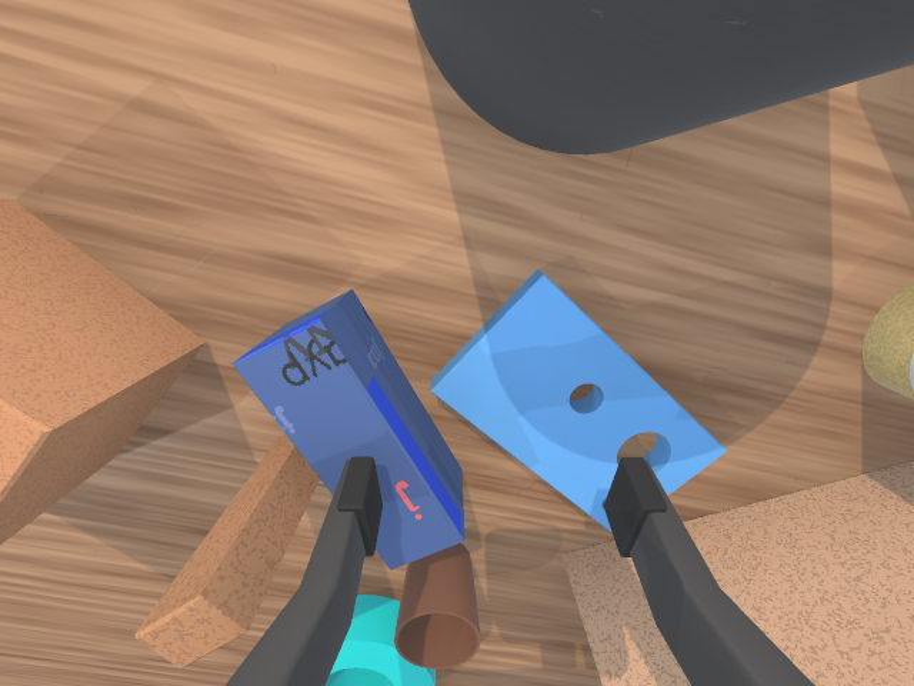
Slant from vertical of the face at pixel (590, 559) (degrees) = 0
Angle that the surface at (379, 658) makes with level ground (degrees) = 0
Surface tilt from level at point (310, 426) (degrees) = 0
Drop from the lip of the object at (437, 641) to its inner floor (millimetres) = 29
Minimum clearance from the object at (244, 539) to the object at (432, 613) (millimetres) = 57
